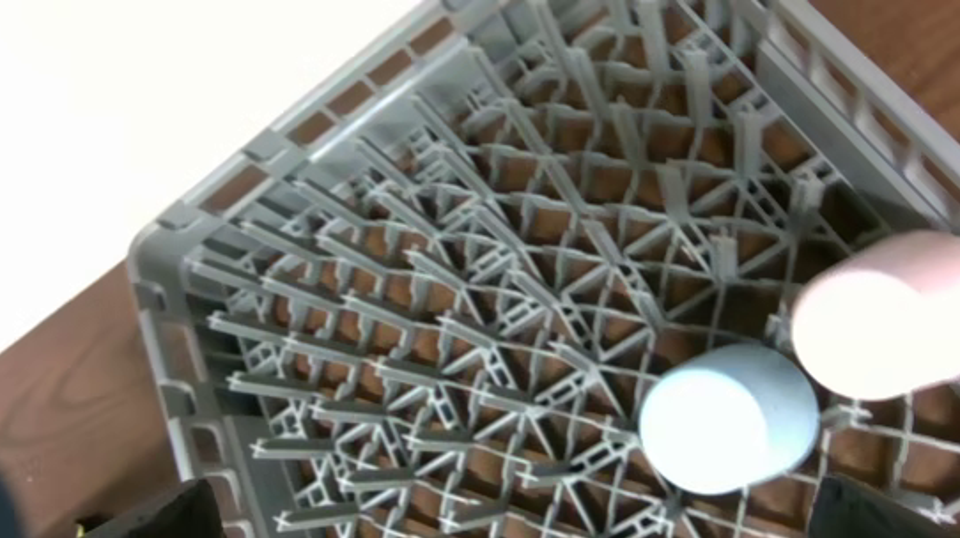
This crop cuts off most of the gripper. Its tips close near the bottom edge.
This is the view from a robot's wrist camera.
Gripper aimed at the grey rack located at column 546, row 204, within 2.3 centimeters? no
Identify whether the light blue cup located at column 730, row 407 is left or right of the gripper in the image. right
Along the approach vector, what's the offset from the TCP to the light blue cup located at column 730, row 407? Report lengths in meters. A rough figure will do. around 0.14 meters
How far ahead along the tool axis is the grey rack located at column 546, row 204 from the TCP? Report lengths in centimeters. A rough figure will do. around 36 centimeters
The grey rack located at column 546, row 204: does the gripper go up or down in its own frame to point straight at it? down
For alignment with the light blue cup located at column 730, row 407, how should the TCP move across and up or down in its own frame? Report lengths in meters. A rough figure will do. right 0.09 meters, then down 0.07 meters
